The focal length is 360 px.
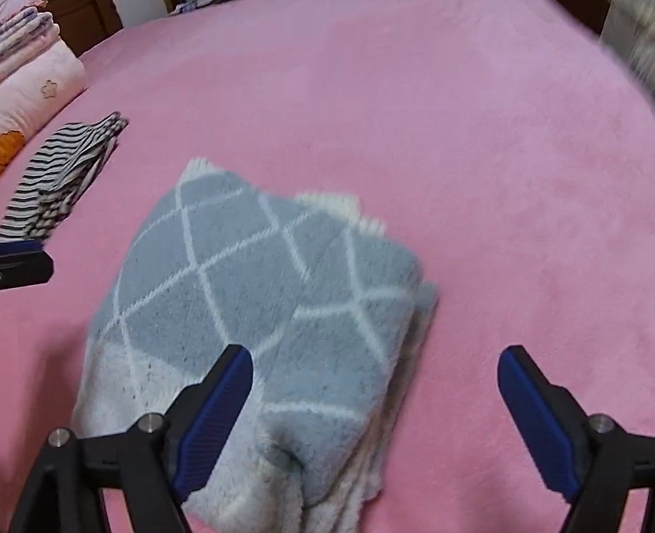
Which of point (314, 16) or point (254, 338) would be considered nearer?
point (254, 338)

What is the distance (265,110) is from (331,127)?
0.127 meters

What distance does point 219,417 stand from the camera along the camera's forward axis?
0.294ft

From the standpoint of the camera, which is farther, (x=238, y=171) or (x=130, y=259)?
(x=238, y=171)

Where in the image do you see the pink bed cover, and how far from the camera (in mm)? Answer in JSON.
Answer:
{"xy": [491, 140], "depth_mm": 340}

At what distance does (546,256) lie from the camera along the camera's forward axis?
24.8 cm

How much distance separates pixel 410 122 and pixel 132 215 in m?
0.358

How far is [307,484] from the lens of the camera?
0.155 m

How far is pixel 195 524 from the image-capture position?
188mm

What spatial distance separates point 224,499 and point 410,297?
154 millimetres

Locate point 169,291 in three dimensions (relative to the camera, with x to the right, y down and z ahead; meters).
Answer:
(-0.110, 0.018, 0.231)

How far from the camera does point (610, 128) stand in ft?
1.025

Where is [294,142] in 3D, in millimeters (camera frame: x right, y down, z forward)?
(-41, -145, 407)

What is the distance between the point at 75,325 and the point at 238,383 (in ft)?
1.083

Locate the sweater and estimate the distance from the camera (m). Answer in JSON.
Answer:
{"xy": [268, 304], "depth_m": 0.220}

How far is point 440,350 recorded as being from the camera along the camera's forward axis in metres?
0.232

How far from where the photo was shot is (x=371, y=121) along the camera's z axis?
15.93 inches

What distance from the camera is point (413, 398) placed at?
219 millimetres

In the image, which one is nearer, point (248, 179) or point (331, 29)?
point (248, 179)
